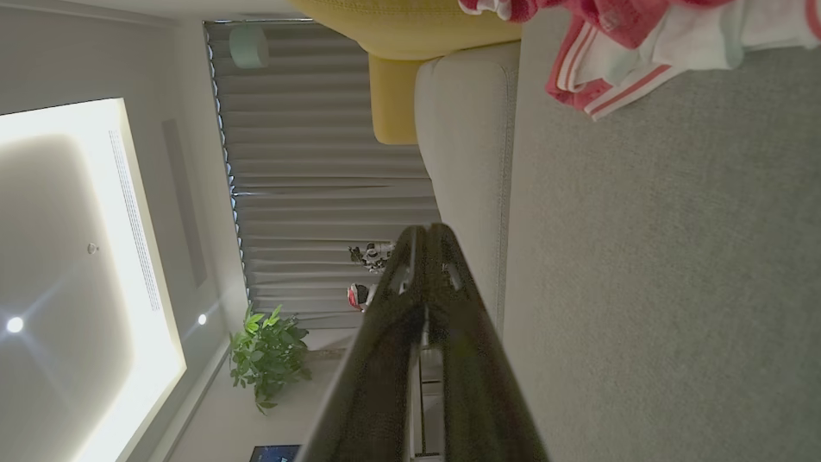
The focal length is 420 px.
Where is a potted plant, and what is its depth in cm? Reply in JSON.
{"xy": [267, 345], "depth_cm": 361.3}
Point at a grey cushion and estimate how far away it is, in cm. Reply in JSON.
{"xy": [738, 339], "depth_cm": 14.9}
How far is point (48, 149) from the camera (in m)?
2.368
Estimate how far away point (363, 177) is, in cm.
406.2
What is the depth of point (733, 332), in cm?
15.1
